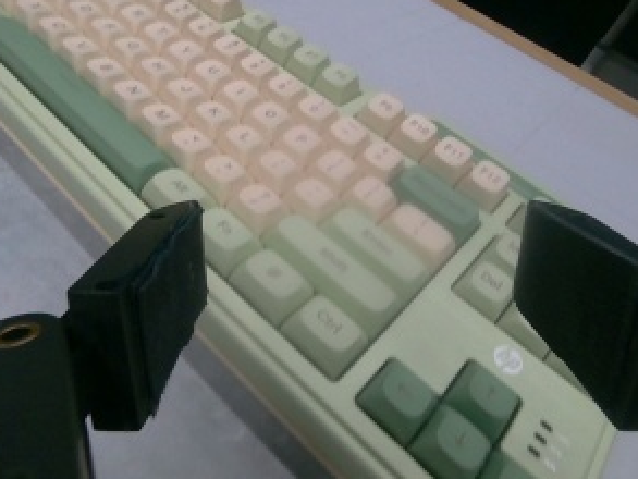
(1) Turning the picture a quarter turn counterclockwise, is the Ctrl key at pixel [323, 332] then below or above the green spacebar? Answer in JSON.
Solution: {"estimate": "above"}
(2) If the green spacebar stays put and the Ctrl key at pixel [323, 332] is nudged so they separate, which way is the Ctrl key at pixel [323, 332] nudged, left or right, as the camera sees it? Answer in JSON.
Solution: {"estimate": "right"}
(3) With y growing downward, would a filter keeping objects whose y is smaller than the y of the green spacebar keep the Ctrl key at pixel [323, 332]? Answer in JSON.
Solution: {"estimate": "no"}
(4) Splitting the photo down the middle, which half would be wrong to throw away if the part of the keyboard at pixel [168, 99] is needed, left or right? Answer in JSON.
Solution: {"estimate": "left"}
